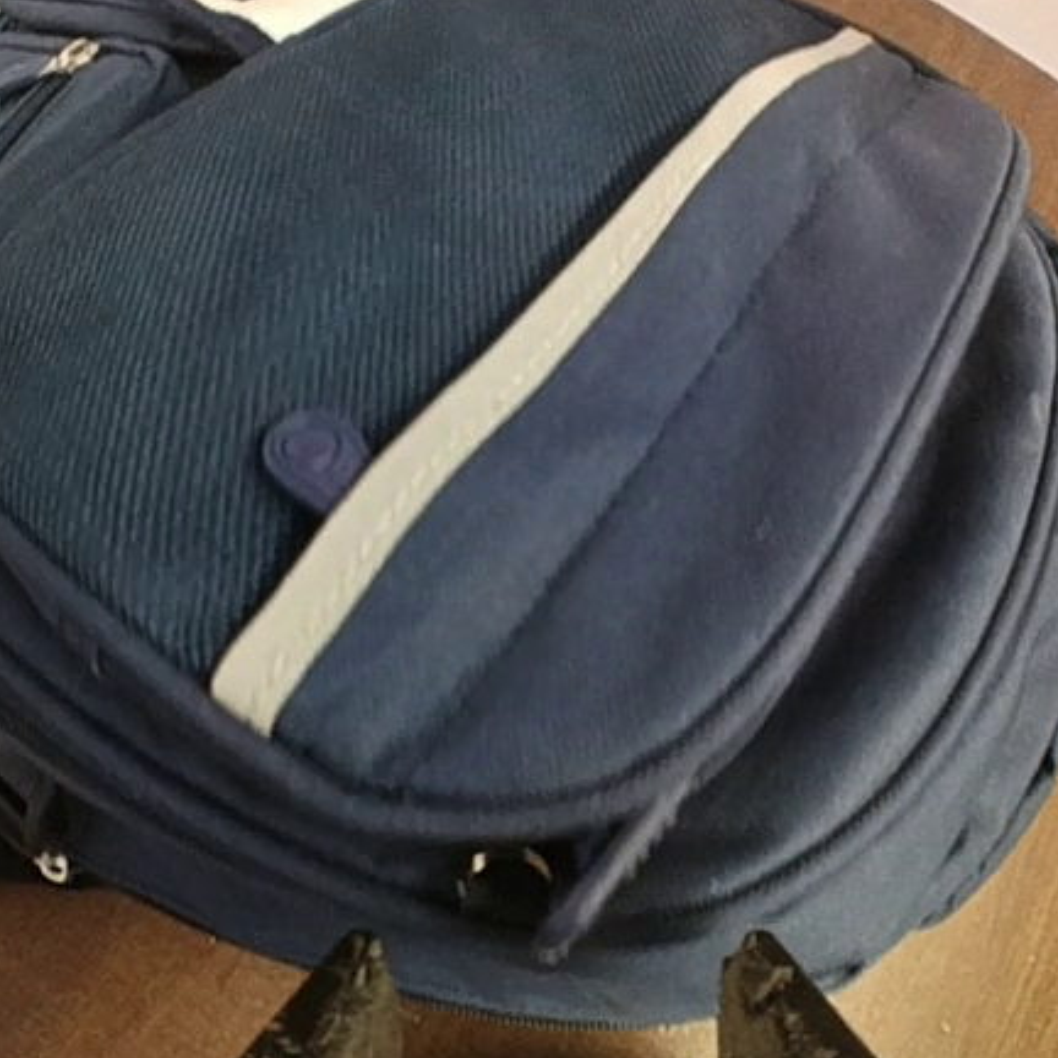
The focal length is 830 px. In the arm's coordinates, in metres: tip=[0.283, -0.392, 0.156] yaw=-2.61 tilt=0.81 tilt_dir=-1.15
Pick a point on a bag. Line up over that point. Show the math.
Bag: pixel (488, 503)
Where the gripper would land: (554, 969)
Offset right in the image ~ -0.010 m
Offset up in the image ~ 0.059 m
Image right, in the arm's axes = (cos(yaw), sin(yaw)) = (cos(-2.61), sin(-2.61)) = (-0.862, -0.507)
Image up, in the arm's axes = (-sin(yaw), cos(yaw)) = (0.507, -0.862)
Move = offset right * image right + offset up * image up = -0.010 * (-0.862, -0.507) + 0.059 * (0.507, -0.862) = (0.039, -0.046) m
New position = tip + move = (0.283, -0.392) + (0.039, -0.046) = (0.322, -0.438) m
Distance to move = sqrt(0.039**2 + (-0.046)**2) = 0.060 m
Already lined up (within 0.02 m)? 0.060 >= 0.02, so no
